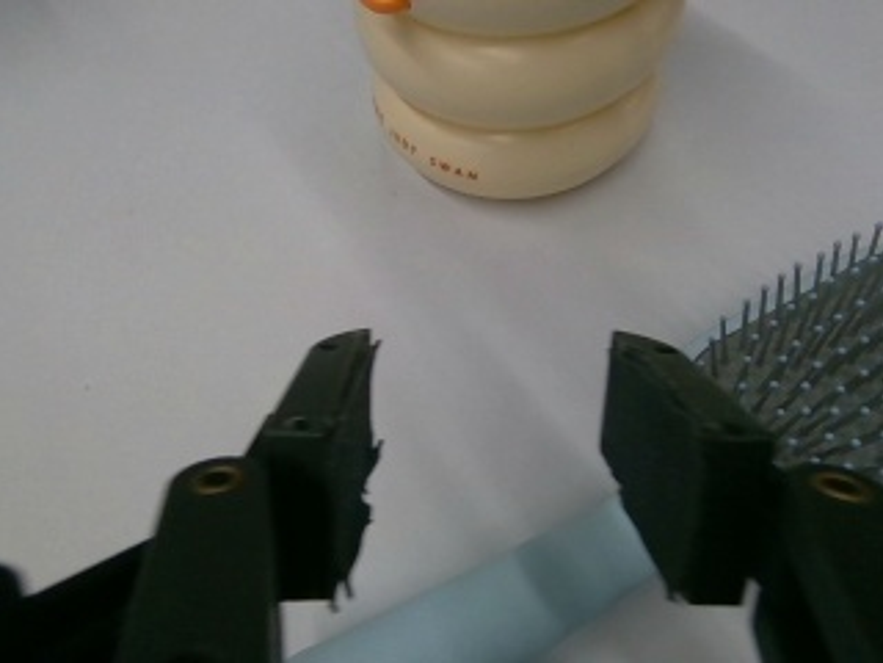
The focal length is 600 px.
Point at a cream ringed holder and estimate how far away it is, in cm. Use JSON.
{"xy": [517, 98], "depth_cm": 17.0}
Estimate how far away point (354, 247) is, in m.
0.214
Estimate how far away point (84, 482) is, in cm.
18.5
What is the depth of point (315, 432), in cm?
7.2
